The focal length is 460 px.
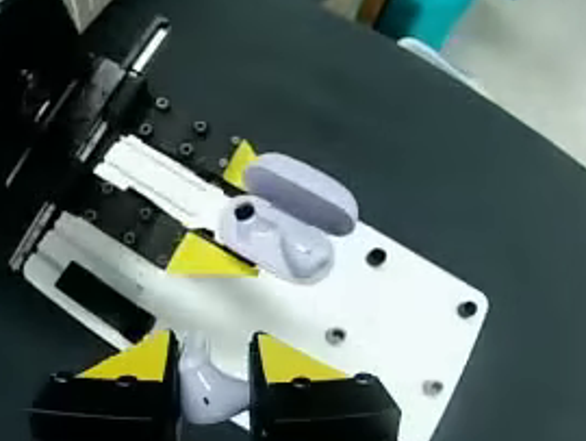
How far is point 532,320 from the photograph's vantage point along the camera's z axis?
33.3cm

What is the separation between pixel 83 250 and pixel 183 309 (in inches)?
3.07

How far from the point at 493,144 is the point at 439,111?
5.9cm

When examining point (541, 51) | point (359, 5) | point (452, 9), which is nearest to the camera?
point (359, 5)

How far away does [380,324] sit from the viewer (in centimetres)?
30.3

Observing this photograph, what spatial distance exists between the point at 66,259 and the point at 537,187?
1.276ft

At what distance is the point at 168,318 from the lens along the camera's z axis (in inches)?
11.03

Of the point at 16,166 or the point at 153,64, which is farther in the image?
the point at 153,64

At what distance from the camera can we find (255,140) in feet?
1.114

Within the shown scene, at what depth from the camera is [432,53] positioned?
3.561 ft

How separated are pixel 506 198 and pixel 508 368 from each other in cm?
14.0

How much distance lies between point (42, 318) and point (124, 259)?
0.236ft

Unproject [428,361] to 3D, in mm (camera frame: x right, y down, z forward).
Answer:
(96, 99, 301)

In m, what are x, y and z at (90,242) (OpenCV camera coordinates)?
(-0.134, 0.017, 0.285)

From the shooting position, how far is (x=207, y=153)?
0.628ft

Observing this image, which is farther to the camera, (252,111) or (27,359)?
(252,111)

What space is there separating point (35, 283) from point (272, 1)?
1.043 feet

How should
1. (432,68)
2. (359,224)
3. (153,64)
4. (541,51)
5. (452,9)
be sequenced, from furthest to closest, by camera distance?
(541,51) → (452,9) → (432,68) → (153,64) → (359,224)

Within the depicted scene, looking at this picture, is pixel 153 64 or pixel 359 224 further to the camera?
pixel 153 64

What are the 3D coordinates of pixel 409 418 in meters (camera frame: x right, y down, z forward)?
(0.082, 0.135, 0.286)

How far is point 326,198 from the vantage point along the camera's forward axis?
0.170 meters

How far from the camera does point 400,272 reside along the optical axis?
0.318m

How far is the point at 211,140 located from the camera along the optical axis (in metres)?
0.192
